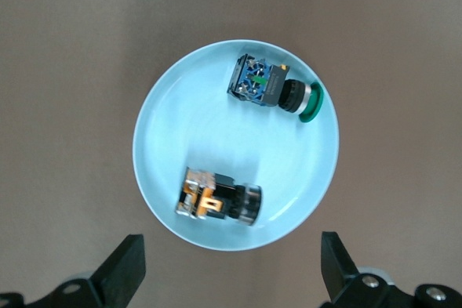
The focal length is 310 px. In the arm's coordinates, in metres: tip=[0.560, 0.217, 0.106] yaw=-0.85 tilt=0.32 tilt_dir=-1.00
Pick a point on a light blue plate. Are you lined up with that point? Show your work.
Light blue plate: at (192, 125)
Spot straight below the gripper: (209, 191)
Error right in the picture ~ -0.007 m
Error up in the picture ~ 0.048 m
Picture right, in the arm's axes = (cos(yaw), sin(yaw)) = (cos(-0.85), sin(-0.85)) = (0.660, -0.751)
Picture up, in the arm's axes = (-sin(yaw), cos(yaw)) = (0.751, 0.660)
Move = error right * picture right + error up * picture up = -0.007 * (0.660, -0.751) + 0.048 * (0.751, 0.660) = (0.031, 0.037) m
New position = tip + move = (0.560, 0.217) + (0.031, 0.037) = (0.591, 0.254) m
Distance to move = sqrt(0.031**2 + 0.037**2) = 0.048 m
Lined up (within 0.02 m)? 0.048 >= 0.02, so no
